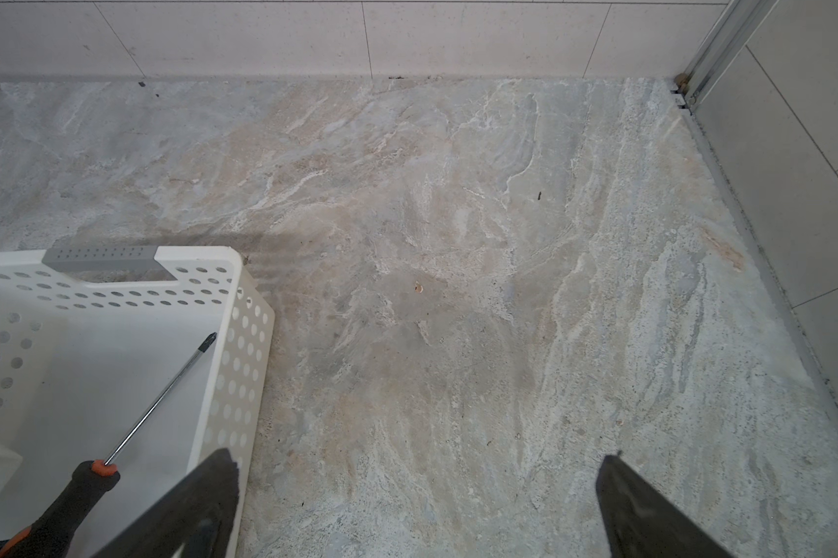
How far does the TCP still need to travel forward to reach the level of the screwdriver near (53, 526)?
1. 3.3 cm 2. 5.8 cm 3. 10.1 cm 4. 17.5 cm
2
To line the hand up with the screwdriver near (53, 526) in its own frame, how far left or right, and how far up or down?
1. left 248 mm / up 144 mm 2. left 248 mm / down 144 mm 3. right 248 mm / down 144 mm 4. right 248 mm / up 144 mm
2
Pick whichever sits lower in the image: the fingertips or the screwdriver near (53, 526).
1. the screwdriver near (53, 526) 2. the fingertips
1
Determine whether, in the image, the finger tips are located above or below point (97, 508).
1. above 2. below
1
